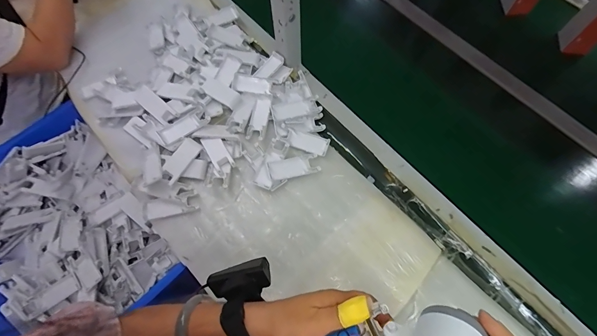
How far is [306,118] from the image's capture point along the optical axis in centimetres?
65.2

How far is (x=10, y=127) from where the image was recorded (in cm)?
82.5

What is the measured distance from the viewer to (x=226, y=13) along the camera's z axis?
0.741 m

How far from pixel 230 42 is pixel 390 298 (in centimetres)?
64.2

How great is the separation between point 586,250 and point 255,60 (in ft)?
3.497

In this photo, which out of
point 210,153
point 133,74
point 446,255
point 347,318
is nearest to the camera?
point 347,318

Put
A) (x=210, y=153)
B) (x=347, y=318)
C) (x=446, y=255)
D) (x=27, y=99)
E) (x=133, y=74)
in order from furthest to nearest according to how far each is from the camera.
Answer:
1. (x=27, y=99)
2. (x=133, y=74)
3. (x=210, y=153)
4. (x=446, y=255)
5. (x=347, y=318)

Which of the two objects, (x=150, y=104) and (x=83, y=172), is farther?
(x=83, y=172)

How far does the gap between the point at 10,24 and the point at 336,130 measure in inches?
26.92

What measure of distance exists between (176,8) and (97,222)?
55.3cm

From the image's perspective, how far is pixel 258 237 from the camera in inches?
22.69

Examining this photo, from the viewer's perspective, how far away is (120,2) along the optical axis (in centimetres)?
83.2

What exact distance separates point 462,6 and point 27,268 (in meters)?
1.371

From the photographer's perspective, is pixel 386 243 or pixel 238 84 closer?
pixel 386 243

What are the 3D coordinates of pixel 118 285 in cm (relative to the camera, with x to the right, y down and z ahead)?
(-37.7, 24.6, 64.9)

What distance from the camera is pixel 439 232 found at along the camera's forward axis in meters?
0.578

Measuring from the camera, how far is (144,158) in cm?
61.5

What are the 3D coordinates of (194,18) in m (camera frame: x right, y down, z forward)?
(-0.245, -0.353, 0.732)

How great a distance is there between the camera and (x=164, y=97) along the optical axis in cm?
65.0

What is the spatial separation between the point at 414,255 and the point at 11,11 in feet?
3.874

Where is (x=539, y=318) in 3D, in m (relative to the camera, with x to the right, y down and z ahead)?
(0.404, 0.251, 0.518)

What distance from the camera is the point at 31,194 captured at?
730 mm

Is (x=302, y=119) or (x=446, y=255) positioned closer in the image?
(x=446, y=255)
